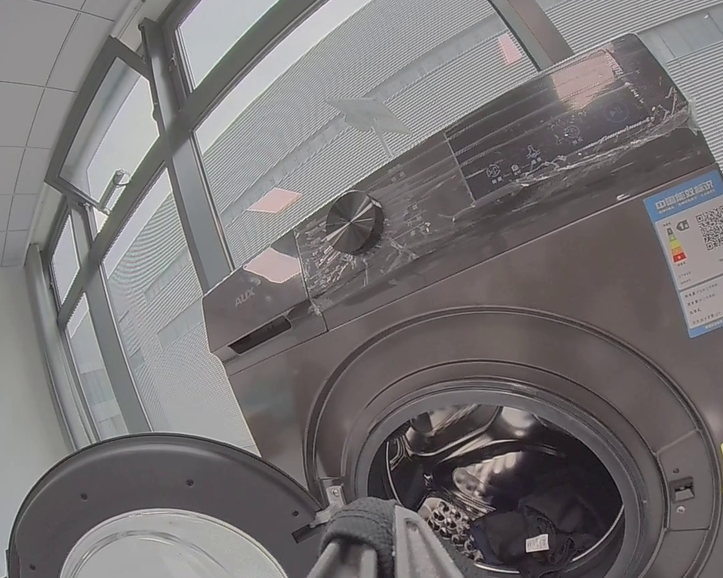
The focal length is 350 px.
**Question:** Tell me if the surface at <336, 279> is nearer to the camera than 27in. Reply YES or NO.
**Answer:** YES

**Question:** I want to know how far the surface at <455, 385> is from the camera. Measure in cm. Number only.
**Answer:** 30.6

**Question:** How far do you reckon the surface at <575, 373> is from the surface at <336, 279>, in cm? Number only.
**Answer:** 23.4

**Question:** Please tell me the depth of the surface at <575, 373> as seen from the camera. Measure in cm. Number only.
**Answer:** 25.3

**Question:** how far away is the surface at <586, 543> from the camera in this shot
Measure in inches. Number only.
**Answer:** 12.3

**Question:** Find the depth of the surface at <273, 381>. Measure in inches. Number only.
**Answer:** 16.7

